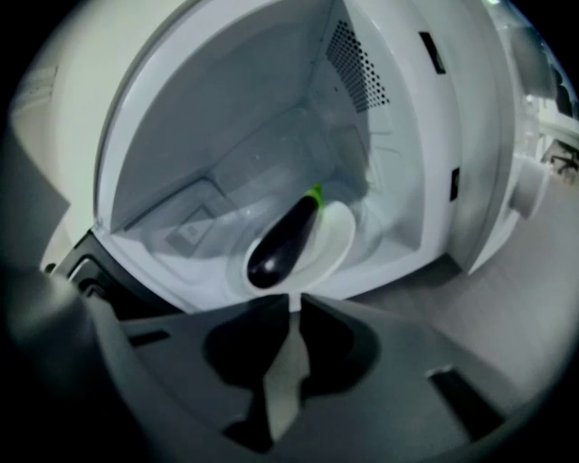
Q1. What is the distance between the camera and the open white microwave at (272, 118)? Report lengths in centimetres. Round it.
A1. 21 centimetres.

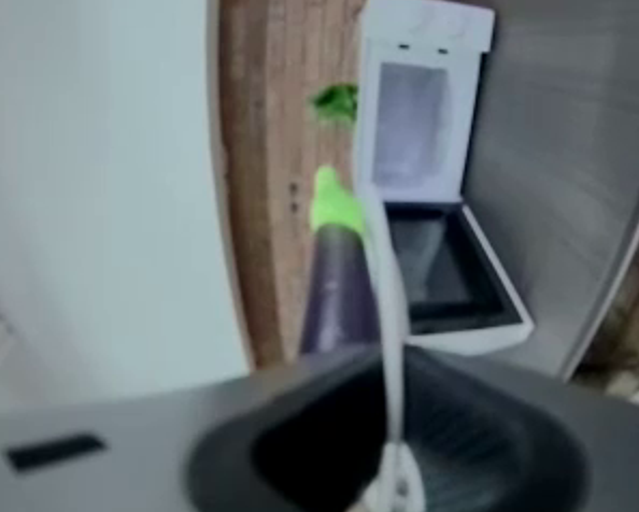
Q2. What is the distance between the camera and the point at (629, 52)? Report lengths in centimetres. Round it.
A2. 18 centimetres.

